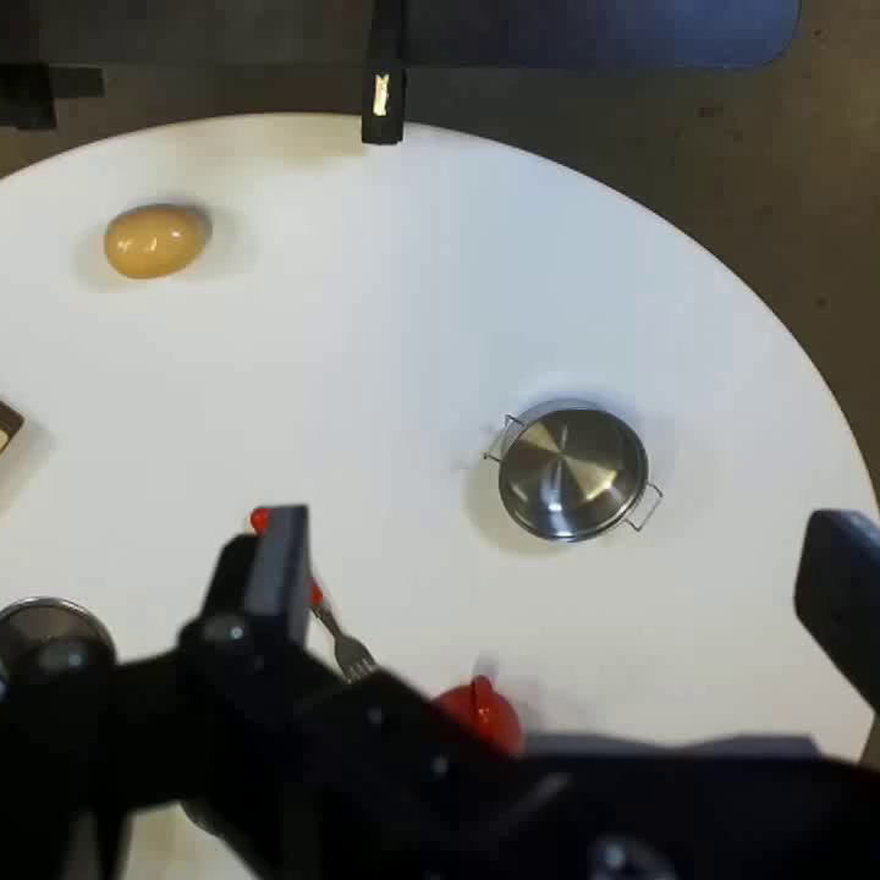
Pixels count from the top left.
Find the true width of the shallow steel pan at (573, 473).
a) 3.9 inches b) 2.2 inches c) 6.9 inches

a

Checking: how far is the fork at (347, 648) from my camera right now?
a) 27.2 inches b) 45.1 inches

a

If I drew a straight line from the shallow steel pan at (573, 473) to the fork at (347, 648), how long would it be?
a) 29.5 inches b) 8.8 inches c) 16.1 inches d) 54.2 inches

b

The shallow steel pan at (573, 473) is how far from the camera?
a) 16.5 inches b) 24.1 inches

b

